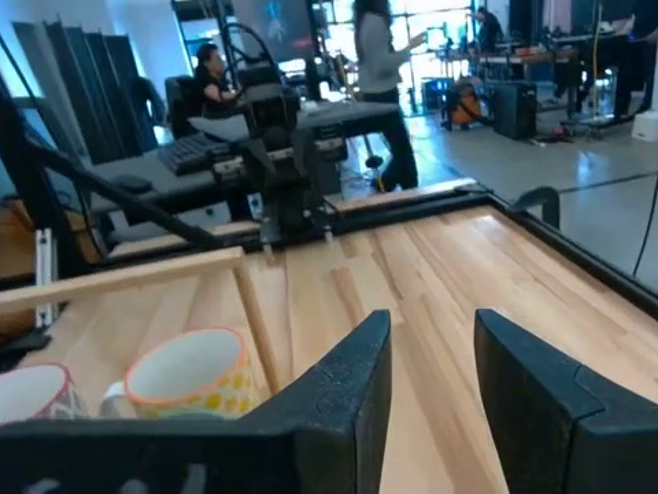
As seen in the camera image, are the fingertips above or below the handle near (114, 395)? above
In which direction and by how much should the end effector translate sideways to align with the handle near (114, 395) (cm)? 21.4 cm to the left
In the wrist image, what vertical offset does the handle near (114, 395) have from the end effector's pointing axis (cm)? 15.5 cm down
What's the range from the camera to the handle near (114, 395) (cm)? 31.9 cm
